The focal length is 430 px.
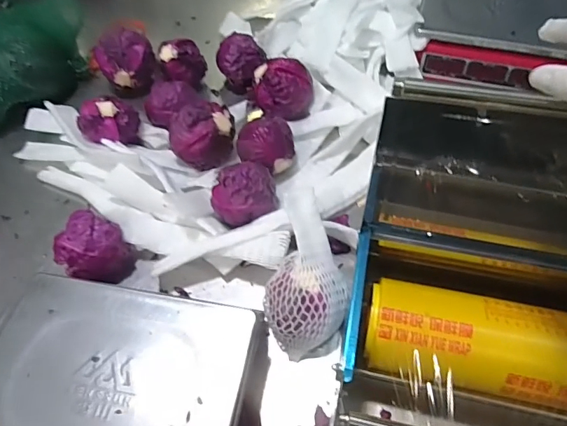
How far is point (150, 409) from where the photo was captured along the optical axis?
0.45m

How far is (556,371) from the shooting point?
1.459 feet

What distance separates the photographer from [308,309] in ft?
1.72

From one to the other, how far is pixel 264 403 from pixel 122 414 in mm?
183

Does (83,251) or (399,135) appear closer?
(83,251)

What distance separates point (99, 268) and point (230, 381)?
0.856 feet

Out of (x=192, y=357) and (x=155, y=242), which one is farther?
(x=155, y=242)

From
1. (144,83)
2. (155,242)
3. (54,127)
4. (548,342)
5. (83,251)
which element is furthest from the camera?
(144,83)

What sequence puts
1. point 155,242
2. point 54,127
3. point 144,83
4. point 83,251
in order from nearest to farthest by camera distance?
1. point 83,251
2. point 155,242
3. point 54,127
4. point 144,83

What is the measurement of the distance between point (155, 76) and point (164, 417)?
63.4cm

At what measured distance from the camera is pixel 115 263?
61.0 centimetres

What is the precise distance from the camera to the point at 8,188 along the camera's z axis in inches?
28.54

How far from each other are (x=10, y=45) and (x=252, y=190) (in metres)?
0.54

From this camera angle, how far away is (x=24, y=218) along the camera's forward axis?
708mm

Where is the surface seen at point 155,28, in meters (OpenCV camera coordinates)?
(-0.296, -0.427, 0.993)

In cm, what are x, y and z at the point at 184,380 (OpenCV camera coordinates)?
(-10.9, 18.4, 47.0)

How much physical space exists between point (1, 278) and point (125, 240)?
0.20 meters

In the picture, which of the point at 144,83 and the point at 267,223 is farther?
the point at 144,83

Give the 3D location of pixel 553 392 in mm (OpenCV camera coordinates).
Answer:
(280, 185, 444)

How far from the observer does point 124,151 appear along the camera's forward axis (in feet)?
2.34

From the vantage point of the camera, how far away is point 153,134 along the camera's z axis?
0.79m

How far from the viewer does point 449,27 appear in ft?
2.59

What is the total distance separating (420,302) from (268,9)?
31.37 inches
